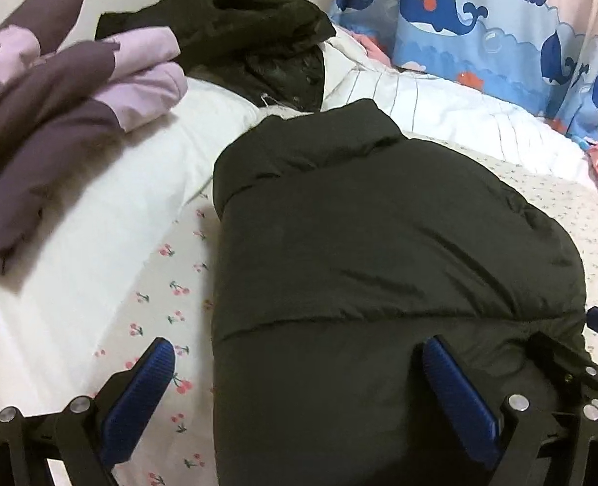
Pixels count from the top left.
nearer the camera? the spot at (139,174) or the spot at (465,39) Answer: the spot at (139,174)
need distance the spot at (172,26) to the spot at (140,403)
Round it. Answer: 25 inches
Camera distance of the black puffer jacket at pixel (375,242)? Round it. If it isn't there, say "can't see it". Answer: 6 inches
